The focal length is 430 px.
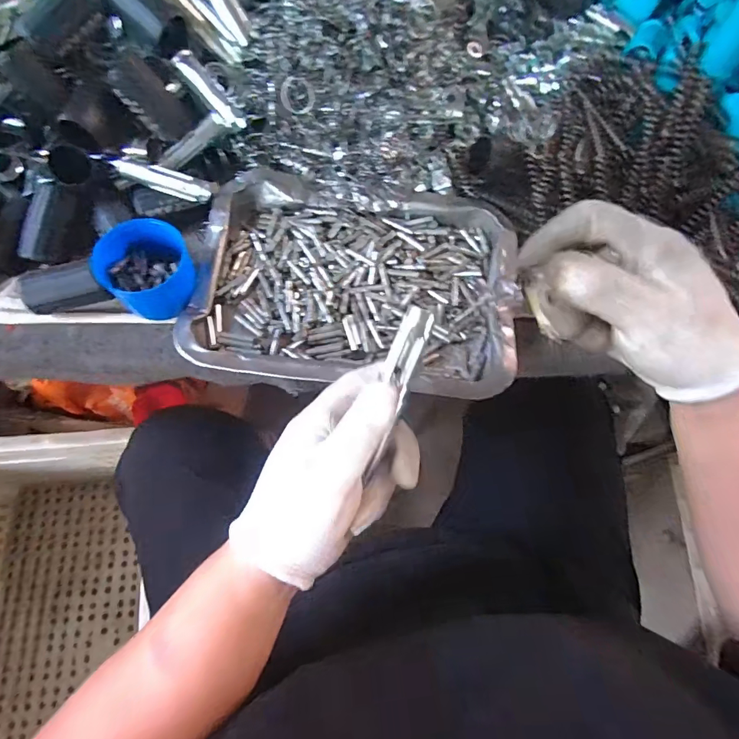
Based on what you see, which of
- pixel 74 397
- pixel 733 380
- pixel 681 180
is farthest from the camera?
pixel 74 397

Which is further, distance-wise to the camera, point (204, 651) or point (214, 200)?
point (214, 200)

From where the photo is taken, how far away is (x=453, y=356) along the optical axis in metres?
0.343

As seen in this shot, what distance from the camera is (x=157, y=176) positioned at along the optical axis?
358 millimetres

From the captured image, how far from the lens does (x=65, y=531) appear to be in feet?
2.920

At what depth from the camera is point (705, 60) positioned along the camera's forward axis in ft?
1.298

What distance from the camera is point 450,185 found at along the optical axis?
0.390m

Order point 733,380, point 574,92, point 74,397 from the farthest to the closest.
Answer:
point 74,397
point 574,92
point 733,380

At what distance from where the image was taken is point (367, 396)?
0.225 m

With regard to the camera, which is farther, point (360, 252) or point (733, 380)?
point (360, 252)

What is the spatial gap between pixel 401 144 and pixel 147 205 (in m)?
0.230

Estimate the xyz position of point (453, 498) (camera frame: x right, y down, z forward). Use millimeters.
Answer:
(110, 169, 564)

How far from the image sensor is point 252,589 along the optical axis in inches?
8.82

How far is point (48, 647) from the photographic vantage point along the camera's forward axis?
32.15 inches

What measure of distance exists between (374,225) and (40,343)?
0.295 m

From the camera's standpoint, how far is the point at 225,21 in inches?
14.38

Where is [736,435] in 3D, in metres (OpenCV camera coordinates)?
(0.198, 0.036, 0.232)

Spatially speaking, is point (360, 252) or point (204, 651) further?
point (360, 252)

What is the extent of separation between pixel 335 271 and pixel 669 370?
0.245 meters

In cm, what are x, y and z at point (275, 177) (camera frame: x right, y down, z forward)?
(-8.2, -16.8, 37.6)

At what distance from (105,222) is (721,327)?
0.435 metres

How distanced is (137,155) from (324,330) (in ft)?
0.738

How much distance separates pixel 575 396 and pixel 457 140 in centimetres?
34.7
